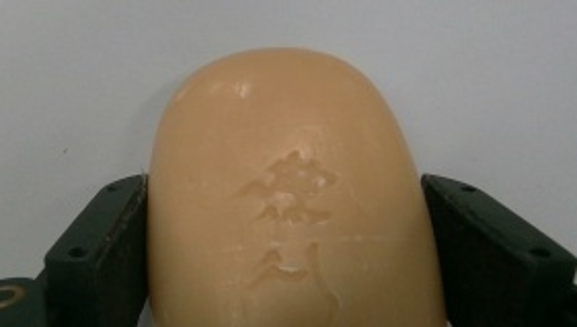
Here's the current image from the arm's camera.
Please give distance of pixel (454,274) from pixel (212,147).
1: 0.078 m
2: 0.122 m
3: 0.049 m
3
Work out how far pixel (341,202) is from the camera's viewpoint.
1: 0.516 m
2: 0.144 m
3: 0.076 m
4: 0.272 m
3
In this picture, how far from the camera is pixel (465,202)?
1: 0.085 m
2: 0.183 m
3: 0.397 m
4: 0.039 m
1
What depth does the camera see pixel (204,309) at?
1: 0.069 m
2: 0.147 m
1
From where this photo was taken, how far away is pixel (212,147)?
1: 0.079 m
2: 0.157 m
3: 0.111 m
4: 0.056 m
1
